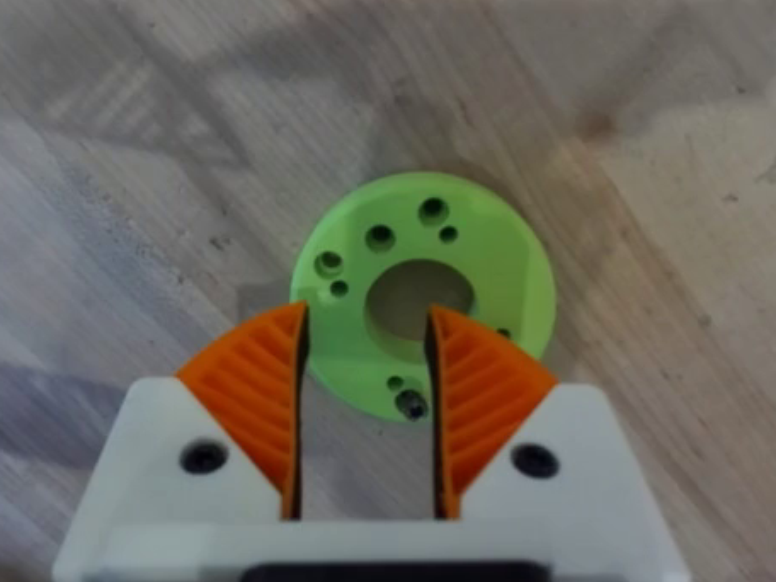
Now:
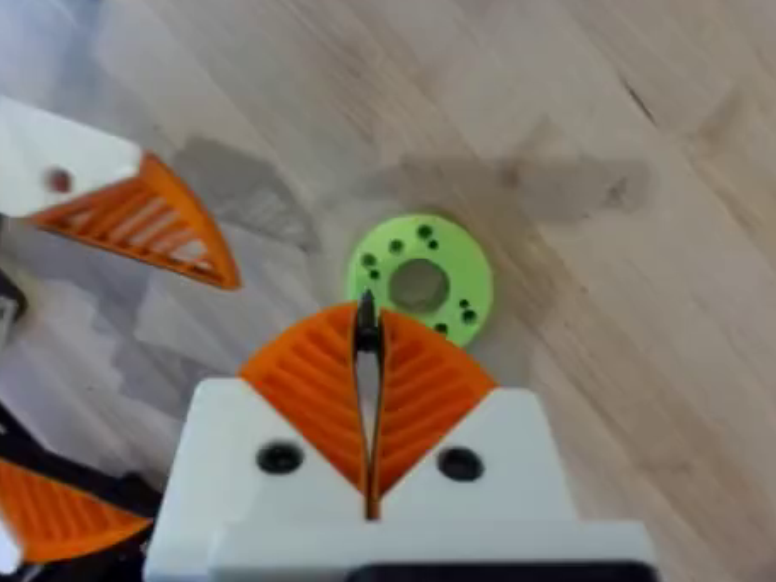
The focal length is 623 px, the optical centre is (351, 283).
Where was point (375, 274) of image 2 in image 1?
[339, 288]
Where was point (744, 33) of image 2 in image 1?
out of view
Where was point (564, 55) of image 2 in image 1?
out of view
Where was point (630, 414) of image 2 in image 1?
[749, 506]
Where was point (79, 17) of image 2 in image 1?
out of view
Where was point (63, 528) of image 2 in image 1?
out of view
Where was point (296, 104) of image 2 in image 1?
out of view
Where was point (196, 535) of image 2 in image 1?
on the gripper
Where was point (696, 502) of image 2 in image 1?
out of view
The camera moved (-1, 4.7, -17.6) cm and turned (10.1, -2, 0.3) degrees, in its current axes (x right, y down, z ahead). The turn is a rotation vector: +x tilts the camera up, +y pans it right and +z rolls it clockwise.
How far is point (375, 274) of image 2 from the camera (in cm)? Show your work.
Same point in image 1: (339, 288)
Lens distortion: small
With the camera's turn undone = (339, 288) rotated by (-10.1, 2, -0.3) degrees = (361, 399)
Disparity in y = 399 - 274 = 125 px
Pixels from centre = 399 - 283 = 116 px
Depth = (focal length · move down - pixels from centre · move ahead) / disparity = (623 · 4.7 - 116 · (-17.6)) / 125 = (2928.1 - (-2041.6)) / 125 = 4969.7 / 125 = 39.8 cm
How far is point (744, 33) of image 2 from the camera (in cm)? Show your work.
Same point in image 1: out of view, so can't triangulate
Depth by eye ≈ 35.3 cm
